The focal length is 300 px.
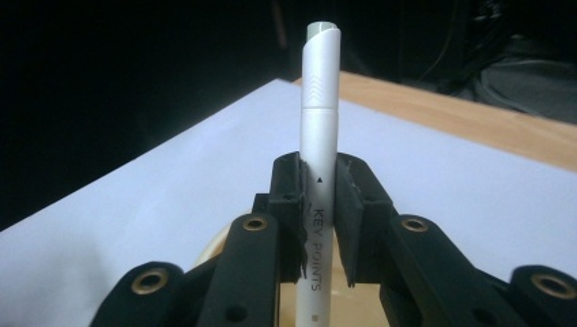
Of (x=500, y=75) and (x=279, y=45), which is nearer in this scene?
(x=279, y=45)

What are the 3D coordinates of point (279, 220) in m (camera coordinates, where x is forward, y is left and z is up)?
(0.073, 0.002, -0.014)

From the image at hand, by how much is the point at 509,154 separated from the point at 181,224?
1.011ft

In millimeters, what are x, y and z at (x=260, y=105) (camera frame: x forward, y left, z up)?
(432, 40, 84)

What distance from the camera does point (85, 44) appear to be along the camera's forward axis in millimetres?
760

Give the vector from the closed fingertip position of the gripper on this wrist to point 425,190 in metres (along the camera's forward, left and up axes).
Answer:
(0.140, -0.109, -0.016)

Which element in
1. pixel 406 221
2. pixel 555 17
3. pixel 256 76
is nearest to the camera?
pixel 406 221

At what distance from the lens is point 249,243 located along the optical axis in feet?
0.204

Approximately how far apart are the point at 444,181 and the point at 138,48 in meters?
0.890

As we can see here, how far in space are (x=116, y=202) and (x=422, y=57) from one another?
4.557 feet

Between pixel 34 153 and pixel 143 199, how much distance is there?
66.1 cm

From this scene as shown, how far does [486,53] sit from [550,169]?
163.9 cm

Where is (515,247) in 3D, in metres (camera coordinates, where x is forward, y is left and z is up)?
(0.200, -0.155, -0.057)

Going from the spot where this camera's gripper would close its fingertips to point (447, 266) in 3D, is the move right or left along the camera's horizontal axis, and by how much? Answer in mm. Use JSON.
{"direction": "right", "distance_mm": 21}

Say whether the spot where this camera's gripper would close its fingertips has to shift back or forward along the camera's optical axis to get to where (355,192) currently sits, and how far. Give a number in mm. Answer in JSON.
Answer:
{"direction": "back", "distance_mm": 36}

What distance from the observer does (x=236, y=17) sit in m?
1.027

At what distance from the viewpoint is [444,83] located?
1.451 metres

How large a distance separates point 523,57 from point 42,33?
2052 mm

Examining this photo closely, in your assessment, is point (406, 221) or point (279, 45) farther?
point (279, 45)

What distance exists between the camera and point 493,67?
1.564m

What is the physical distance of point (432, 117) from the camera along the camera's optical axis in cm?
35.9

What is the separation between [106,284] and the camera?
247mm

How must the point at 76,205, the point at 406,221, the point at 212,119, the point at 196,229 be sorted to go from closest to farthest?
the point at 406,221, the point at 196,229, the point at 76,205, the point at 212,119

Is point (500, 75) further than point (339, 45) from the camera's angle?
Yes

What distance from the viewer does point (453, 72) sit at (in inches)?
54.89

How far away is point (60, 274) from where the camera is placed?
0.265 metres

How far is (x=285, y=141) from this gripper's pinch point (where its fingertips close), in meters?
0.241
